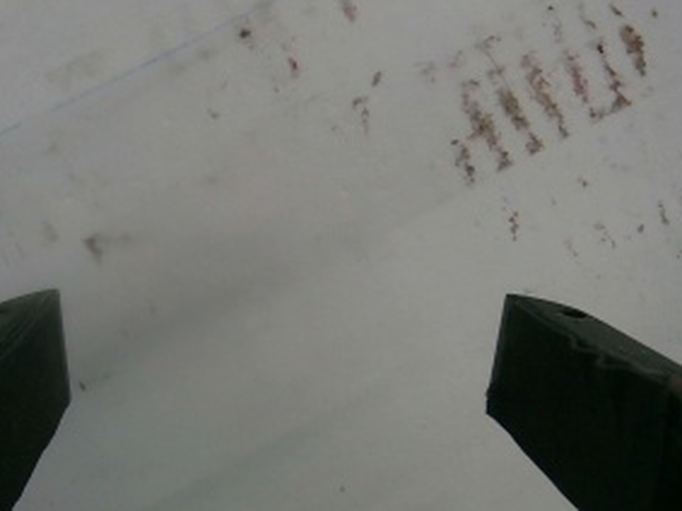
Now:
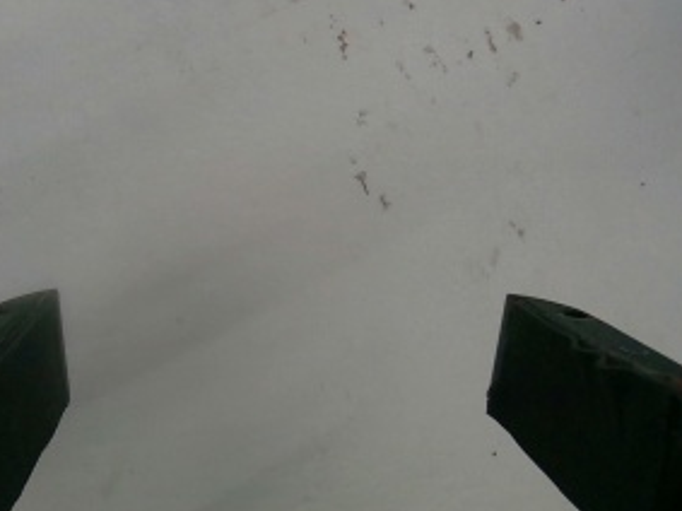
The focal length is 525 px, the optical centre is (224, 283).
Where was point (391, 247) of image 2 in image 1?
hidden
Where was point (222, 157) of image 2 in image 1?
[390, 339]
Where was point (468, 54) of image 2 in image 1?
[638, 227]
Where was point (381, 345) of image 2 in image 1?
[529, 509]
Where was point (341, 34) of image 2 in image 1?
[512, 215]
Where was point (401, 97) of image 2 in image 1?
[566, 274]
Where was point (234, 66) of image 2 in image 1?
[407, 251]
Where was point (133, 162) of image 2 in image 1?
[307, 346]
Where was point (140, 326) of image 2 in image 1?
[305, 495]
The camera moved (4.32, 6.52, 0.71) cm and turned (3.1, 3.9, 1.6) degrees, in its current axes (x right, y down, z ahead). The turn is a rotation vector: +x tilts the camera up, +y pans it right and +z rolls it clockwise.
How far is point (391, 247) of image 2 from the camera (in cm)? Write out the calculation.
Match in image 1: hidden, so can't triangulate
Depth by eye ~ 17.6 cm
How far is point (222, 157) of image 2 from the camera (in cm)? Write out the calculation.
Match in image 1: (390, 339)
Lens distortion: small
With the camera's turn undone = (390, 339) rotated by (-3.1, -3.9, -1.6) degrees = (354, 362)
Disparity in y = 362 - 157 = 205 px
Pixels from centre = 362 - 283 = 79 px
Depth = (focal length * move down - pixels from centre * move ahead) / disparity = (525 * 6.52 - 79 * 0.71) / 205 = (3423 - 56.09) / 205 = 3366.91 / 205 = 16.4 cm
